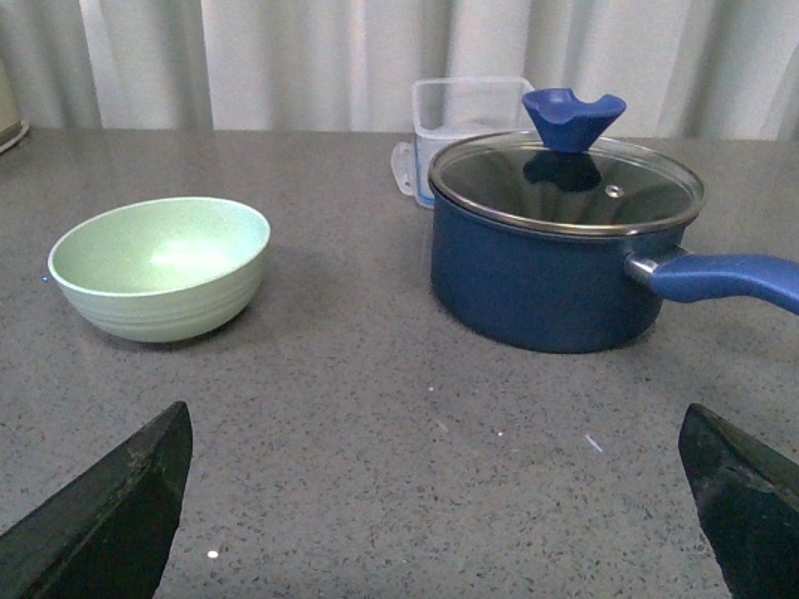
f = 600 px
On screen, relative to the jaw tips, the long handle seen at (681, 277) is higher.
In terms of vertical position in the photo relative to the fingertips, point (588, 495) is further down.
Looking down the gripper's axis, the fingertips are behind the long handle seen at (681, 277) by 181 mm.
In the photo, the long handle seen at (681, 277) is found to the right of the gripper.
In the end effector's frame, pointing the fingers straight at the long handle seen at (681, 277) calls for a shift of 144 mm right and 74 mm down.
